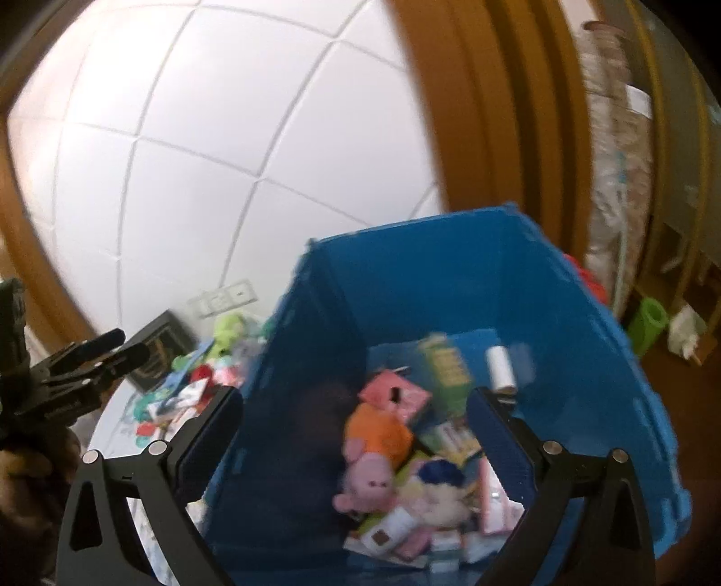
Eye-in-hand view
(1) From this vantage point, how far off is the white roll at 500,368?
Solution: 19.2 inches
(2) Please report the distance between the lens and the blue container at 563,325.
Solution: 11.1 inches
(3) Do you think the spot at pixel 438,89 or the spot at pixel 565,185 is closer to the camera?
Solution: The spot at pixel 438,89
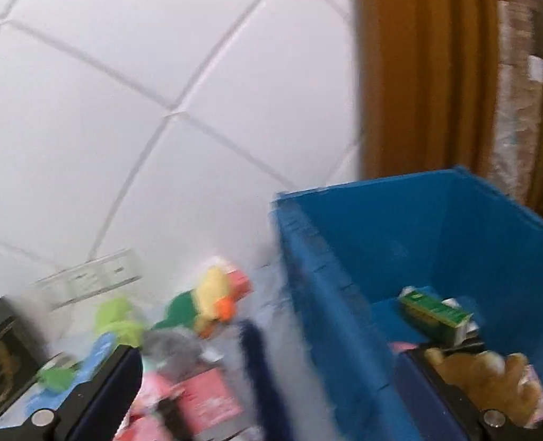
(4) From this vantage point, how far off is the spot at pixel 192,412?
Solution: 17.2 inches
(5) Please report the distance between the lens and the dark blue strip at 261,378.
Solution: 21.4 inches
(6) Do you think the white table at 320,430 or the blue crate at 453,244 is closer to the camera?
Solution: The white table
